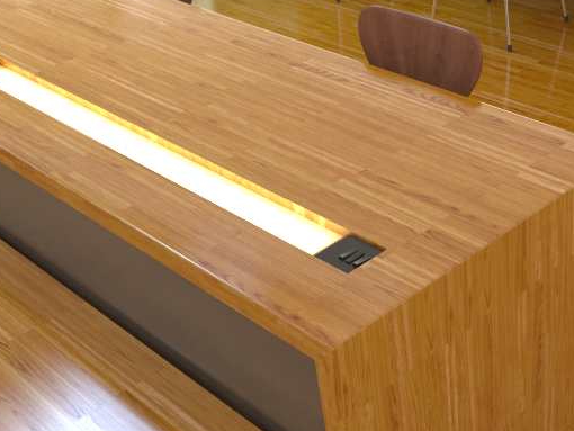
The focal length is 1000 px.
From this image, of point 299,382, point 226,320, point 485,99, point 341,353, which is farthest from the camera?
point 485,99

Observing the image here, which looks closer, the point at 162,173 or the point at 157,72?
the point at 162,173

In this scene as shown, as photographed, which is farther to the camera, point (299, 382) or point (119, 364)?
point (119, 364)

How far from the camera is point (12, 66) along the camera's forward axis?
260 cm

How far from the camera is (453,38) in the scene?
2228 millimetres

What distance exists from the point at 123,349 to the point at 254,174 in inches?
17.8

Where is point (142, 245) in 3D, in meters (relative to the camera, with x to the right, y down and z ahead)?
(-0.26, 0.06, 1.84)

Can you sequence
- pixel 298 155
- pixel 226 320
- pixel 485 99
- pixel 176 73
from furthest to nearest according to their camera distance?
pixel 485 99 > pixel 176 73 > pixel 298 155 > pixel 226 320

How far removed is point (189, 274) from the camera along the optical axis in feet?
5.70

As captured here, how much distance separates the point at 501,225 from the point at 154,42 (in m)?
1.25

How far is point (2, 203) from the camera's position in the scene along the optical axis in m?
2.40

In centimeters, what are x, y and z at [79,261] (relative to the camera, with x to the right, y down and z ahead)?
(-44, 10, 218)

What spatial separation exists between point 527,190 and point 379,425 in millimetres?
504

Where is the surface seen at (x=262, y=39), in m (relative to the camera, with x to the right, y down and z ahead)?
(-0.06, -0.44, 2.54)

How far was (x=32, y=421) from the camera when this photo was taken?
1.90 m

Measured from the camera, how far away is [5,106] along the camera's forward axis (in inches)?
93.6

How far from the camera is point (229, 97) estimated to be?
7.44 ft

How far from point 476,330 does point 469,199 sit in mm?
236

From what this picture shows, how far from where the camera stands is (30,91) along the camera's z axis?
8.16 feet

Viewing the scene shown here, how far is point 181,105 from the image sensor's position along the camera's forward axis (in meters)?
2.26

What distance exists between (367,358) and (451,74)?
95cm

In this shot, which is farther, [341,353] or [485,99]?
[485,99]

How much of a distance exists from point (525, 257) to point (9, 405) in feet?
3.32
